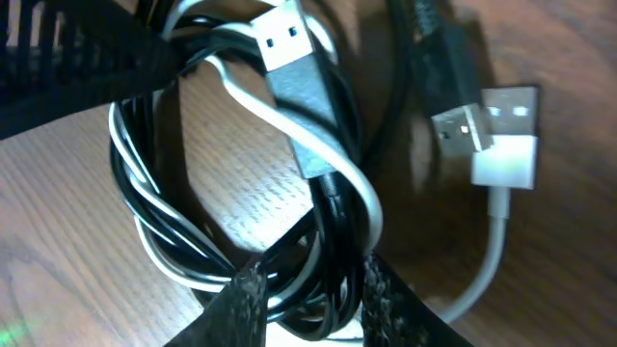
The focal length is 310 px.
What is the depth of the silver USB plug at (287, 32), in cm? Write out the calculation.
Real size ≈ 1.5 cm
Edges: (257, 43), (306, 26)
Size in the image = √((306 - 257)² + (43 - 26)²) = 52 px
Depth = focal length × real size / size in the image = 310 × 1.5 / 52 = 8.9 cm
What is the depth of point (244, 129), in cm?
11.7
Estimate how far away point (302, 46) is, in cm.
8.6
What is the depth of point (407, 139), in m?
0.095
